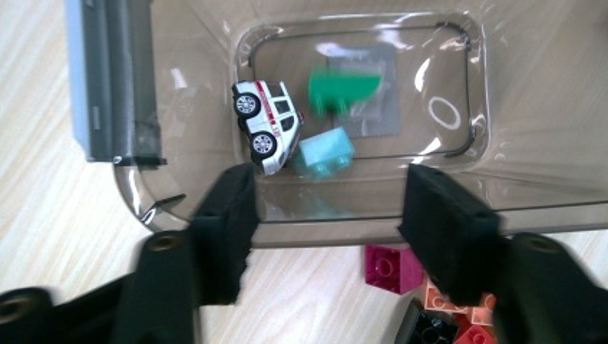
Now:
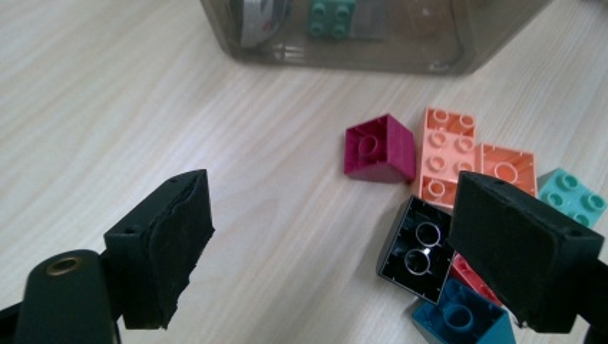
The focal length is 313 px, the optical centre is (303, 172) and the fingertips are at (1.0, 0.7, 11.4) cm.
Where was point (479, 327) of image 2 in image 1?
out of view
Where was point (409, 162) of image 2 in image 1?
[418, 278]
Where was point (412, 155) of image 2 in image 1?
[420, 273]
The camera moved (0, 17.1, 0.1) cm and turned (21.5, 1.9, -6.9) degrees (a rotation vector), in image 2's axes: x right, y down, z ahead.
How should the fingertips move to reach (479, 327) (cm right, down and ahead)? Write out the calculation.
Match in image 1: out of view, so can't triangulate
Depth: about 14.8 cm
Right of the camera = (x - centre x) * depth / focal length = (479 - 303) * 14.8 / 313 = 8.3 cm
Down from the camera = (y - centre y) * depth / focal length = (327 - 172) * 14.8 / 313 = 7.3 cm
Offset = (right, down, depth) - fingertips = (8.3, 7.3, 14.8) - (1.0, 0.7, 11.4) = (7.3, 6.6, 3.4) cm
If I closed now, would that point be between the fingertips? no
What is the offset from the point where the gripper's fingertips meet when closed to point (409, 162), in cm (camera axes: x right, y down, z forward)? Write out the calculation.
Match in image 1: (418, 278)
Lens distortion: small
Without the rotation = (418, 278) rotated by (-21.5, -1.9, 6.9) degrees = (408, 451)
Shift in y = 451 - 162 = 289 px
Pixels from centre = 451 - 172 = 279 px
Depth = (focal length * move down - pixels from centre * move ahead) / shift = (313 * 17.1 - 279 * 0.1) / 289 = (5352.3 - 27.9) / 289 = 5324.4 / 289 = 18.4 cm
Right of the camera = (x - centre x) * depth / focal length = (409 - 303) * 18.4 / 313 = 6.2 cm
Down from the camera = (y - centre y) * depth / focal length = (162 - 172) * 18.4 / 313 = -0.6 cm
Offset = (right, down, depth) - fingertips = (6.2, -0.6, 18.4) - (1.0, 0.7, 11.4) = (5.2, -1.3, 7.0) cm
If I closed now, would that point be between the fingertips? no
